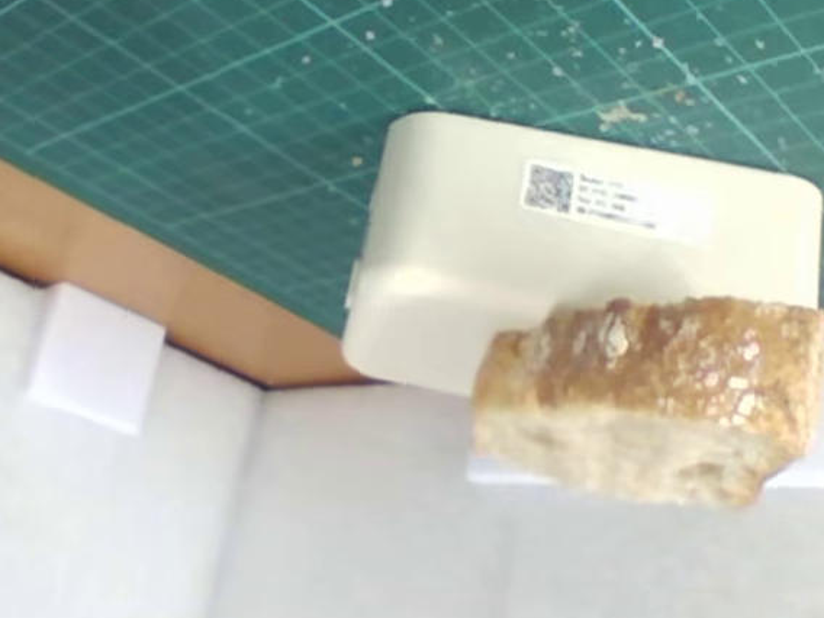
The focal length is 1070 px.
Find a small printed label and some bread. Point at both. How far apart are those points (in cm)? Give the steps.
Small printed label: pixel (562, 190), depth ≈ 34.6 cm
Bread: pixel (644, 401), depth ≈ 28.0 cm
Difference across the image ≈ 6.2 cm
Depth difference = 34.6 - 28.0 = 6.6 cm
Straight-line distance = √(difference across the image² + depth difference²) = √(6.2² + 6.6²) = 9.1 cm
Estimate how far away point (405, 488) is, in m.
0.61
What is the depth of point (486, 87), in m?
0.34
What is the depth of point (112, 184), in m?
0.47
